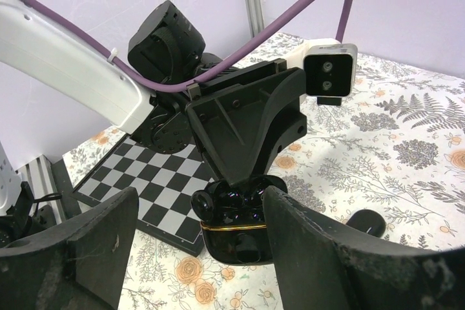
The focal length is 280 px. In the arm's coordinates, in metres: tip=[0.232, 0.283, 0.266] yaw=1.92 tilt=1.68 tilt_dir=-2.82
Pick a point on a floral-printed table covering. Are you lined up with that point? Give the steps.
Floral-printed table covering: at (380, 158)
Spot straight below the gripper: (209, 211)
Offset right in the picture ≈ 0.215 m
Offset up in the picture ≈ 0.221 m
Picture right, in the arm's axes = (cos(yaw), sin(yaw)) = (cos(1.92), sin(1.92)) = (-0.342, 0.940)
Picture up, in the arm's axes = (-sin(yaw), cos(yaw)) = (-0.940, -0.342)
Move = offset right × picture right + offset up × picture up = 0.215 × (-0.342, 0.940) + 0.221 × (-0.940, -0.342) = (-0.281, 0.127) m
Goal = tip + move = (0.232, 0.283) + (-0.281, 0.127) = (-0.049, 0.410) m
Length of the move = √((-0.281)² + 0.127²) = 0.308 m
Lined up (within 0.02 m)? 0.308 ≥ 0.02, so no
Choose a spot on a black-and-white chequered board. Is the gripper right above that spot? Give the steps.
Black-and-white chequered board: at (165, 177)
Spot straight below the gripper: (209, 211)
Offset right in the picture ≈ -0.139 m
Offset up in the picture ≈ 0.251 m
Picture right, in the arm's axes = (cos(yaw), sin(yaw)) = (cos(1.92), sin(1.92)) = (-0.342, 0.940)
Picture up, in the arm's axes = (-sin(yaw), cos(yaw)) = (-0.940, -0.342)
Move = offset right × picture right + offset up × picture up = -0.139 × (-0.342, 0.940) + 0.251 × (-0.940, -0.342) = (-0.188, -0.217) m
Goal = tip + move = (0.232, 0.283) + (-0.188, -0.217) = (0.044, 0.066) m
Length of the move = √((-0.188)² + (-0.217)²) = 0.287 m
Lined up (within 0.02 m)? 0.287 ≥ 0.02, so no
